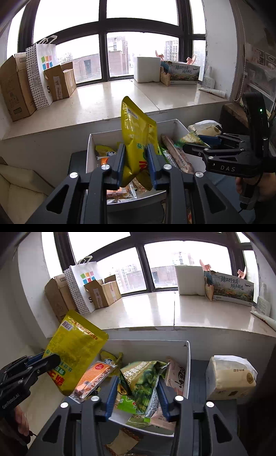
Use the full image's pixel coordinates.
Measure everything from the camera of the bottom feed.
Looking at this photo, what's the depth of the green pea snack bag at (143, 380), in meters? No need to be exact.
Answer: 0.10 meters.
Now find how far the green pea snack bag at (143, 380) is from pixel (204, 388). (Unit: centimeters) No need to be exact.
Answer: 24 centimeters.
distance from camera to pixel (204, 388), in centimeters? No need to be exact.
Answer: 24 centimeters.
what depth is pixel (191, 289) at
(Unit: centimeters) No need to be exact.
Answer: 46 centimeters.
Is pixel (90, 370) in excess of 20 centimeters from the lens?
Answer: Yes.
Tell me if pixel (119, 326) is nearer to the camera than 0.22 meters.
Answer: No.
